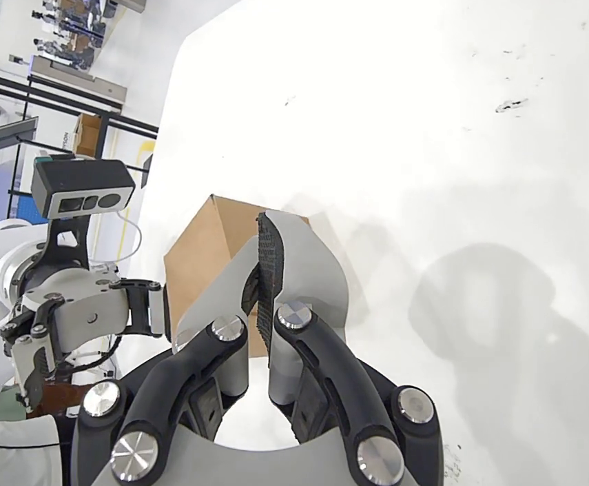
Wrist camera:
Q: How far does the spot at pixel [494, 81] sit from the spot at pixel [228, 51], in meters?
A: 0.347
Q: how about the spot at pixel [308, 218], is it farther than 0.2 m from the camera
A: yes
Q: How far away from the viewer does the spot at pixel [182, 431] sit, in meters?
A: 0.063
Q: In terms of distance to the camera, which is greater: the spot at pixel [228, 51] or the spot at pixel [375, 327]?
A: spot at pixel [228, 51]
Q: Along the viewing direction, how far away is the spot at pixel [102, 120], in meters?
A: 1.143
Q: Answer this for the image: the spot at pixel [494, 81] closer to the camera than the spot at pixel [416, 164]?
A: yes
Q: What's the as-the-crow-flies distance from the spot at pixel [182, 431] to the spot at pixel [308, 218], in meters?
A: 0.198
